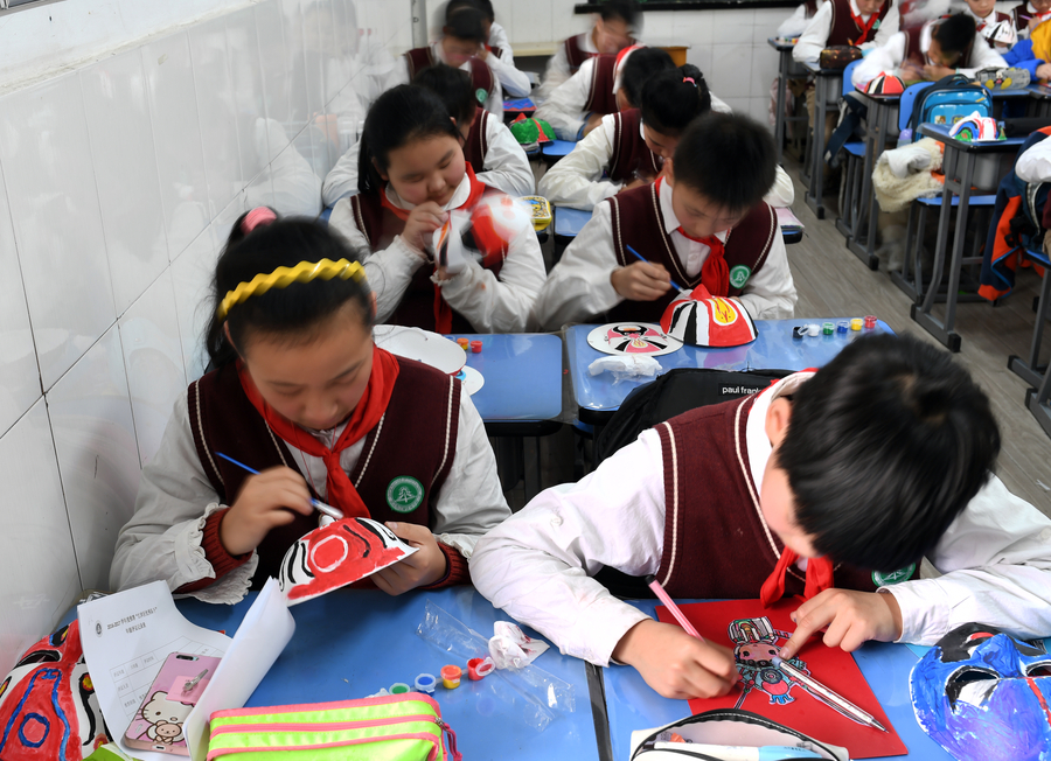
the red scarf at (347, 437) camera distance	1.53 m.
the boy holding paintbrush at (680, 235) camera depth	2.25 m.
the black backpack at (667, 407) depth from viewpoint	1.73 m.
